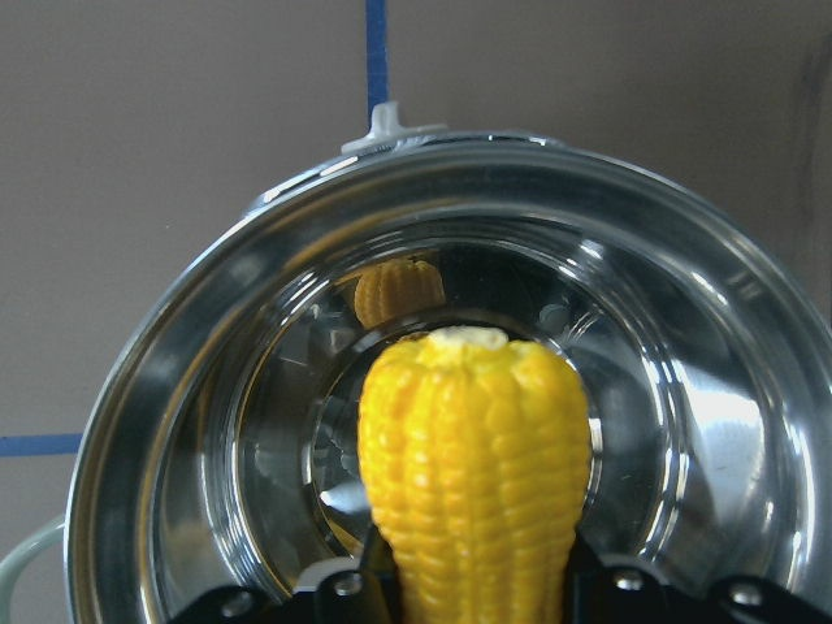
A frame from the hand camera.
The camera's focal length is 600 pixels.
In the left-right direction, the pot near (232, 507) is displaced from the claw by 3.1 inches left.
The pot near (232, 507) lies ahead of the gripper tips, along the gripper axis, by 2.1 inches.
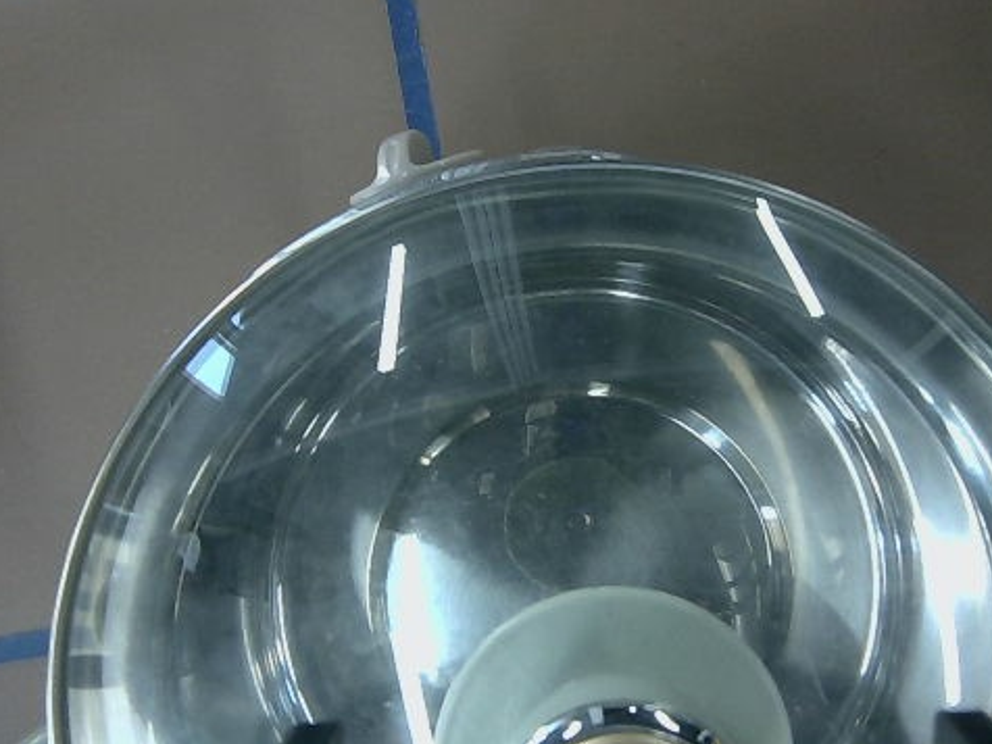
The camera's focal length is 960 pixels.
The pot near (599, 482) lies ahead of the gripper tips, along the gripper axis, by 4.9 inches.
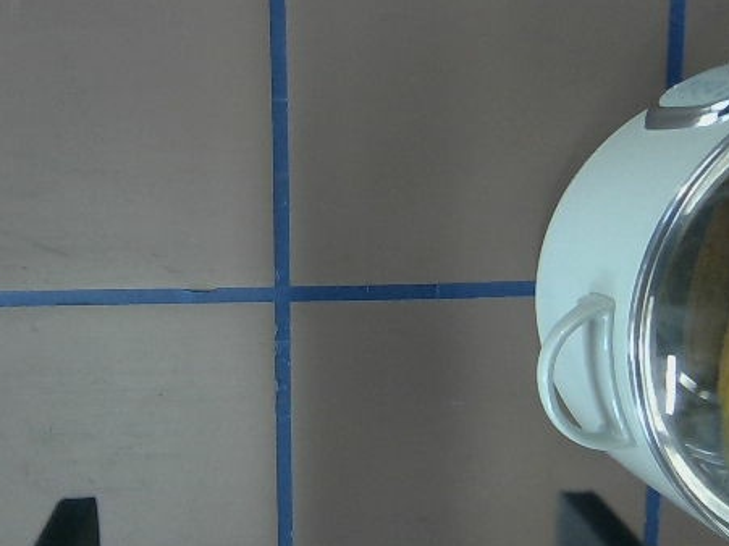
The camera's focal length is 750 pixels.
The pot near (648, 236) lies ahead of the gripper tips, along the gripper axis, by 7.0 inches.
